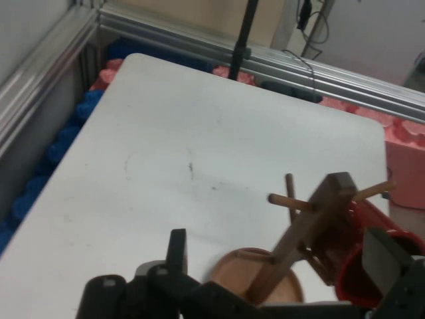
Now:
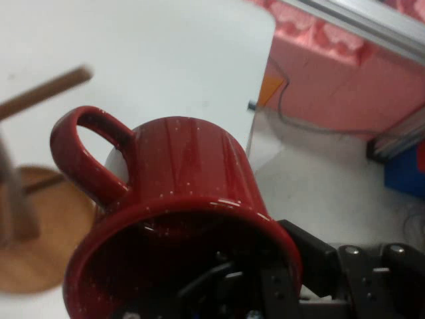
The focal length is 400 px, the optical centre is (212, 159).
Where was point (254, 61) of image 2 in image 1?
[375, 159]
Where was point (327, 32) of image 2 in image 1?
[406, 127]
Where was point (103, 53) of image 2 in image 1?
[268, 164]
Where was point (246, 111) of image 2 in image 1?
[381, 199]
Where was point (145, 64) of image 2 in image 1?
[298, 169]
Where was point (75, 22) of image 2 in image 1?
[244, 144]
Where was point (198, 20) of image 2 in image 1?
[325, 133]
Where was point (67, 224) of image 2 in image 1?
[281, 293]
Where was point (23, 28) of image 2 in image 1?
[212, 152]
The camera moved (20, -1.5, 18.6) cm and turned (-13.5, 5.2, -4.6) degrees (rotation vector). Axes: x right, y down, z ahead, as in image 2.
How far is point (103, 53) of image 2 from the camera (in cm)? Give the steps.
Same point in image 1: (268, 164)
Lens distortion: small
With the camera's turn undone = (268, 164) rotated by (13.5, -5.2, 4.6) degrees = (235, 72)
Parallax in x = 235 − 103 = 132 px
Pixels from centre = 235 − 212 = 23 px
Depth = (focal length × move right − pixels from centre × move ahead) / parallax = (400 × 20 − 23 × 18.6) / 132 = (8000 − 427.8) / 132 = 7572.2 / 132 = 57.4 cm
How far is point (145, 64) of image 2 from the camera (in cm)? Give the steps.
Same point in image 1: (298, 169)
Lens distortion: small
With the camera's turn undone = (298, 169) rotated by (13.5, -5.2, 4.6) degrees = (265, 80)
Parallax in x = 265 − 145 = 120 px
Pixels from centre = 265 − 212 = 53 px
Depth = (focal length × move right − pixels from centre × move ahead) / parallax = (400 × 20 − 53 × 18.6) / 120 = (8000 − 985.8) / 120 = 7014.2 / 120 = 58.5 cm
